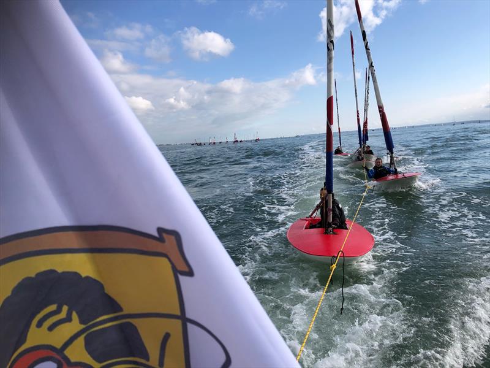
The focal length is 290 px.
[request] Give me the range from the camera to the person in boat at pixel (335, 213). Use m. Round it. Return JSON.
[reply] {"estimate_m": 4.2}
